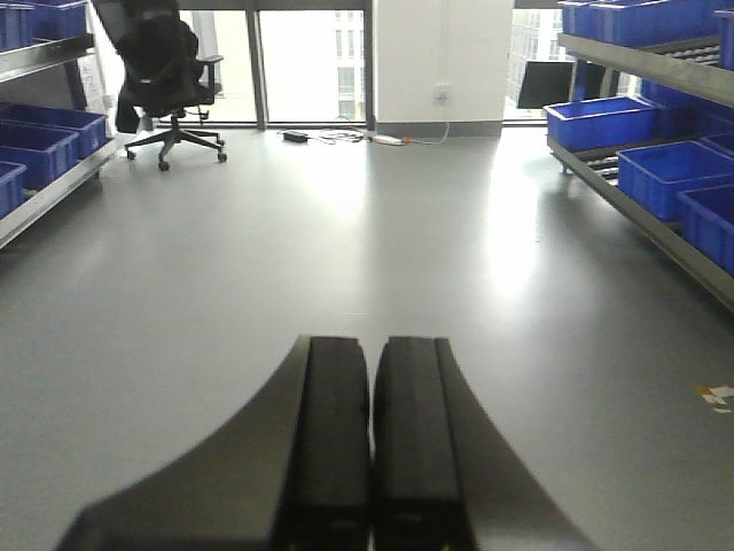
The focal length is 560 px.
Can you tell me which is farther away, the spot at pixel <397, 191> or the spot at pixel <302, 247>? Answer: The spot at pixel <397, 191>.
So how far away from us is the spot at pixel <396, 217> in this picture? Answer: 8.5 ft.
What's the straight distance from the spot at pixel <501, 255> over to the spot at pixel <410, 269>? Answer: 1.2 ft.
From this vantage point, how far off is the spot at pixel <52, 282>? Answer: 6.7 ft.
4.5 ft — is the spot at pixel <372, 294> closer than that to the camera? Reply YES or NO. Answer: NO.
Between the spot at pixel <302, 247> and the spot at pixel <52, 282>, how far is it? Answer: 3.0 ft.
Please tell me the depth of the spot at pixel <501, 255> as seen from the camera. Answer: 6.9 ft.
